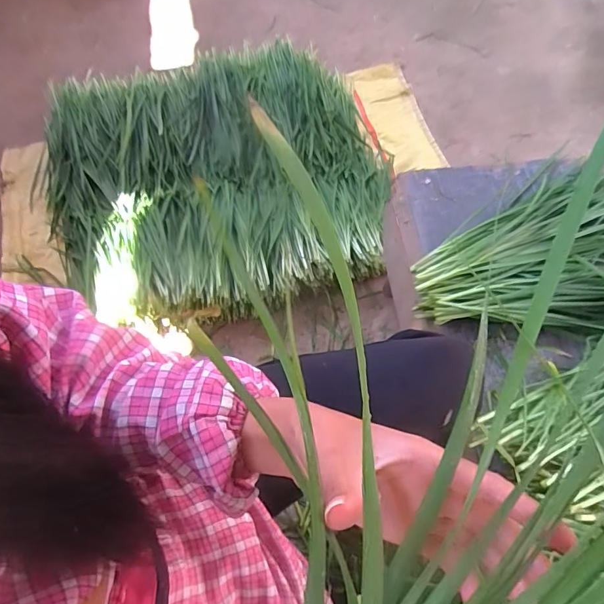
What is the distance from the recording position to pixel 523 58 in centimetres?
134.0

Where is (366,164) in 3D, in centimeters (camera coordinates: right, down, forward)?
(16.5, -35.1, 113.6)

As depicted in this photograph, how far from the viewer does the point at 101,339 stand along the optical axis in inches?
12.06

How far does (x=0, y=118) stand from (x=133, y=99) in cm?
53.9

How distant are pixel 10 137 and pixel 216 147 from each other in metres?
0.750

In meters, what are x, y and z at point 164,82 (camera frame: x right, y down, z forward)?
(-0.370, -0.592, 1.202)

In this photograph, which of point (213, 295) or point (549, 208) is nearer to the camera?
point (549, 208)

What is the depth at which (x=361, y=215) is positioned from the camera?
939mm

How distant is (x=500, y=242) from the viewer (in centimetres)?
59.1

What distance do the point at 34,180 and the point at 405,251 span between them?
36.79 inches

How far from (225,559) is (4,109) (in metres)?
1.527

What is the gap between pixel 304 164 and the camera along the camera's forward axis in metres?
1.036

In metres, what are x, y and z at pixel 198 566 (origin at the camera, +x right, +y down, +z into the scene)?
(-0.083, 0.212, 0.357)

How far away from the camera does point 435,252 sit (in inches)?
24.69

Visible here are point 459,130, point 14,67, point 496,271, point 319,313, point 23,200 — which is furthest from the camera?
point 14,67

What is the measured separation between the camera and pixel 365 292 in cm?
94.4

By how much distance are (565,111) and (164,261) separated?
113.2 cm

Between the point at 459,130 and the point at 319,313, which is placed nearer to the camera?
the point at 319,313

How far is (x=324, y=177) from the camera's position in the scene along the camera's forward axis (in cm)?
103.6

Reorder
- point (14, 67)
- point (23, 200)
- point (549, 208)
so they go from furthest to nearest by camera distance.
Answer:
1. point (14, 67)
2. point (23, 200)
3. point (549, 208)

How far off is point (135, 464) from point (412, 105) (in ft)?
4.043

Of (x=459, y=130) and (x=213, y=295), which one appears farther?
(x=459, y=130)

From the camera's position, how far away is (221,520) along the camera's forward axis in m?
0.363
